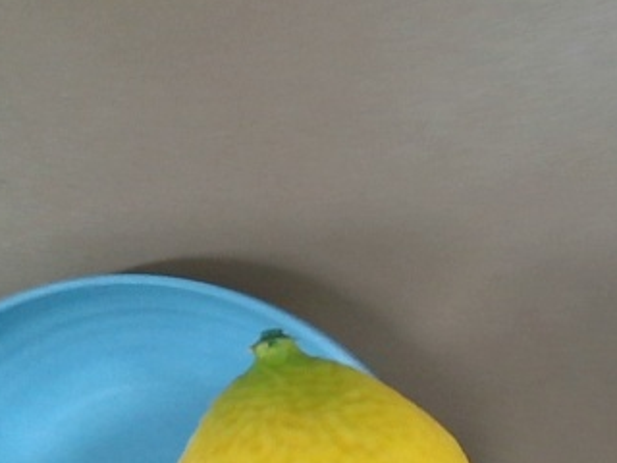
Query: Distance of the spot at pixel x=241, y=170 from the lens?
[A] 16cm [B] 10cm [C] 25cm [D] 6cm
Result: [C]
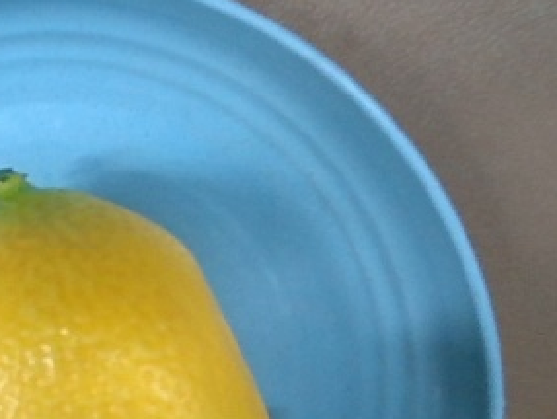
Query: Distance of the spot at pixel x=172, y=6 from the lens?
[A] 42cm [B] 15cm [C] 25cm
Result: [B]
